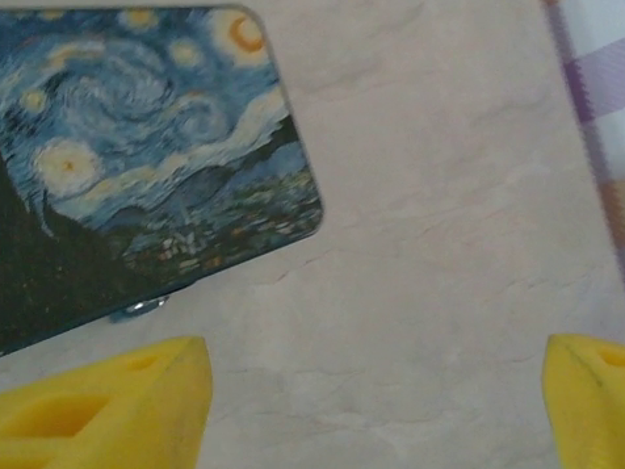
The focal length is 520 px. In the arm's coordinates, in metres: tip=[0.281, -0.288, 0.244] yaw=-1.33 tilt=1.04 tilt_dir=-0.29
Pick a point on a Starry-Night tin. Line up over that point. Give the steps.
Starry-Night tin: pixel (118, 167)
Going straight down, the gripper lands at: (81, 372)
Gap right in the image ≈ -0.016 m (measured parallel to the ground, though from here the point appears right of the landing spot)
Gap up in the image ≈ 0.080 m
Image right, in the arm's axes = (cos(yaw), sin(yaw)) = (cos(-1.33), sin(-1.33)) = (0.238, -0.971)
Image up, in the arm's axes = (-sin(yaw), cos(yaw)) = (0.971, 0.238)
Move = gap right × image right + gap up × image up = -0.016 × (0.238, -0.971) + 0.080 × (0.971, 0.238) = (0.074, 0.035) m
Goal = tip + move = (0.281, -0.288) + (0.074, 0.035) = (0.355, -0.253) m
Distance to move = √(0.074² + 0.035²) = 0.082 m
Lined up already (within 0.02 m)? 0.082 ≥ 0.02, so no
